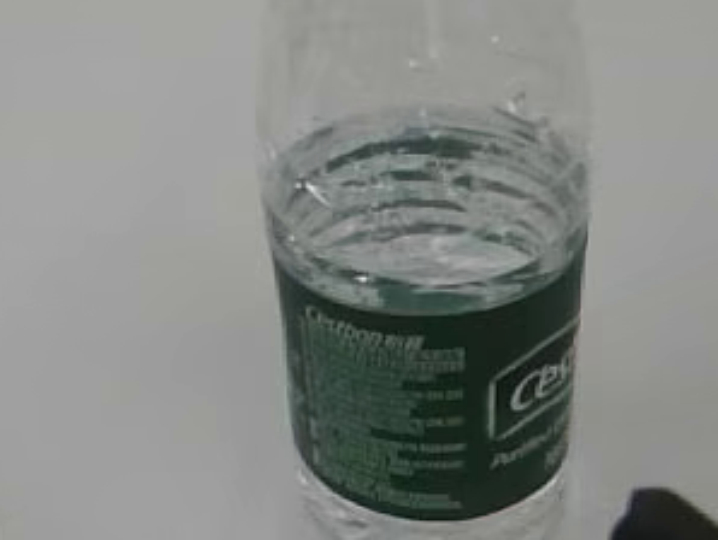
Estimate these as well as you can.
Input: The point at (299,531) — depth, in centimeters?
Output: It's about 27.1 centimeters away.
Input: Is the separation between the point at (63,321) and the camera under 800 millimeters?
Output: yes
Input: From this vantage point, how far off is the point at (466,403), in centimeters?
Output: That's 22.4 centimeters.
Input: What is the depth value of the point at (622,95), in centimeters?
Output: Somewhere near 41.4 centimeters.
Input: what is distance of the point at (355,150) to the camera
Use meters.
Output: It's about 0.206 meters away.
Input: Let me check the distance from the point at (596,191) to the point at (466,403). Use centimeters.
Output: Looks like 16.3 centimeters.
